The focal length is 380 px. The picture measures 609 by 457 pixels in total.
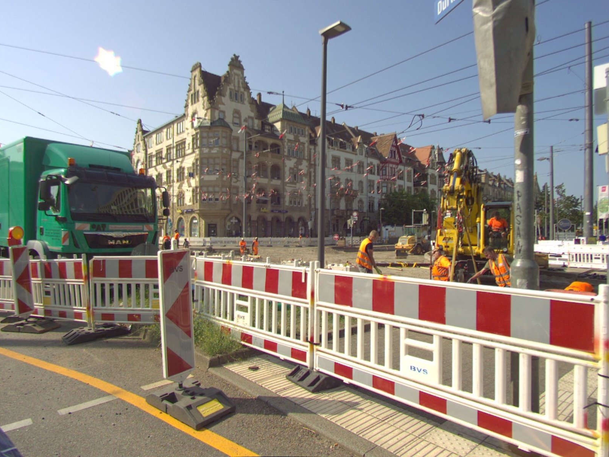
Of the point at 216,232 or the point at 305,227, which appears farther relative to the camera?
the point at 305,227

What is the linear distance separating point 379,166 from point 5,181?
71.3 m

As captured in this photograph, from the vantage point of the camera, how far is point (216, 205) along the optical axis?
160 feet

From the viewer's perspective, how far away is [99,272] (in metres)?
5.16

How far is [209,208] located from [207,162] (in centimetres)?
595

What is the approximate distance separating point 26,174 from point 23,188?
316 mm

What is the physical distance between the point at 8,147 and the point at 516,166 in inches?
423

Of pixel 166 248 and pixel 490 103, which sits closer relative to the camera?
pixel 490 103

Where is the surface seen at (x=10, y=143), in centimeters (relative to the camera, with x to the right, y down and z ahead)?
(-700, -196, 859)

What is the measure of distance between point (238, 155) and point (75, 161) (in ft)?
148

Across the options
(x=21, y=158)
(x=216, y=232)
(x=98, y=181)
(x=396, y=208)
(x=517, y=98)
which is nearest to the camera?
(x=517, y=98)

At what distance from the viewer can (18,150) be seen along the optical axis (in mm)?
8362

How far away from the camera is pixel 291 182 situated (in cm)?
5633

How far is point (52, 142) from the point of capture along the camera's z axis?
853 centimetres

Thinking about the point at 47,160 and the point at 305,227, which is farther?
the point at 305,227

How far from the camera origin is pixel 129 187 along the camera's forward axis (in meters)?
9.77

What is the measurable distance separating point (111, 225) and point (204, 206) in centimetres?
4183

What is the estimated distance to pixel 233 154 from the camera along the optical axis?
169 ft

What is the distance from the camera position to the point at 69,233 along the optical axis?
7282 mm

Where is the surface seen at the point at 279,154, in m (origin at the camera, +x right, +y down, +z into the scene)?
(-3.67, -10.50, 55.19)

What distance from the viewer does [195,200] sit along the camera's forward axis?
49.6 metres

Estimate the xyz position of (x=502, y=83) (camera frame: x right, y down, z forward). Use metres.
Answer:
(1.10, -0.79, 2.21)

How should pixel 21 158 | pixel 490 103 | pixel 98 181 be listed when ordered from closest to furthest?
pixel 490 103 → pixel 98 181 → pixel 21 158
